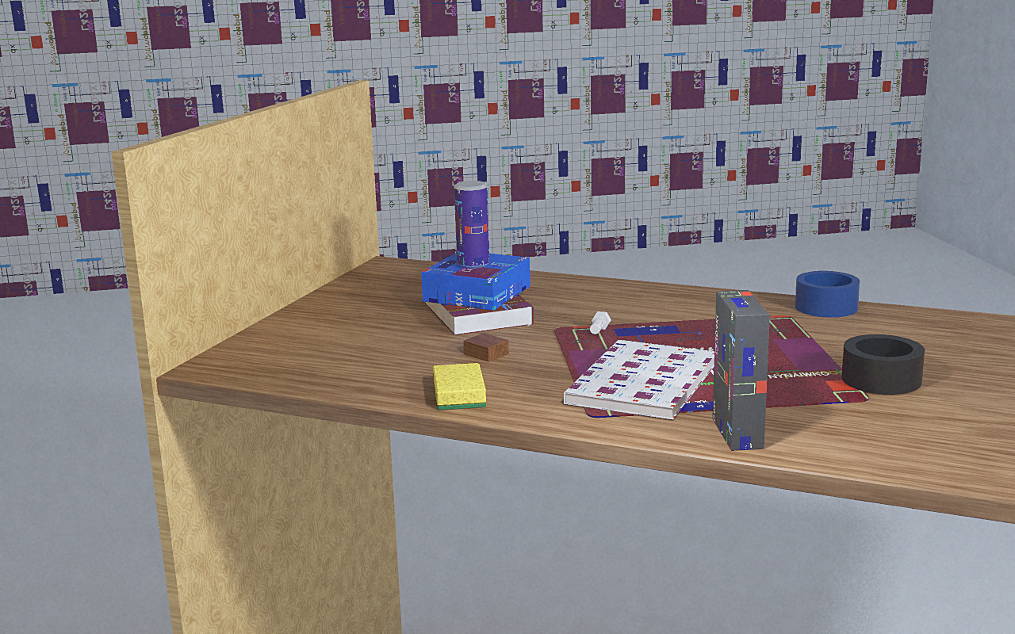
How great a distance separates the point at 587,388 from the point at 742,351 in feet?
0.873

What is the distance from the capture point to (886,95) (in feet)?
18.098

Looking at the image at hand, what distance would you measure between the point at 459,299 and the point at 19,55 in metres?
3.453

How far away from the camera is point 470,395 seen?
1.674 m

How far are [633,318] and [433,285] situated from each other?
12.79 inches

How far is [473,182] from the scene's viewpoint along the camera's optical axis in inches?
78.97

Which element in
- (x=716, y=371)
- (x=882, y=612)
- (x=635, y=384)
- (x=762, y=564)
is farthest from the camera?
(x=762, y=564)

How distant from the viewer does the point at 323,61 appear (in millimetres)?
5010

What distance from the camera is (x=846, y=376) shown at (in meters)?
1.720

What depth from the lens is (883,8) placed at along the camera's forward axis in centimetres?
538.9

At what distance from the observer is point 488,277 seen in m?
1.969

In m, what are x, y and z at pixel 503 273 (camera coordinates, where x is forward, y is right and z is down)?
(1.992, -0.006, -0.070)

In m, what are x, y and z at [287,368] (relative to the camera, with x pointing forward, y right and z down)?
(1.843, -0.323, 0.075)

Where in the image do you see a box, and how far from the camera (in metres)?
(476,282), 1.972 metres

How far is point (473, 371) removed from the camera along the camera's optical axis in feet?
5.699

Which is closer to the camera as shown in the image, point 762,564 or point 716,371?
point 716,371

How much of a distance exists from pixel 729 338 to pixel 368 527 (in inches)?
46.57

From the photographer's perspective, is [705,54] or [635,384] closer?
[635,384]
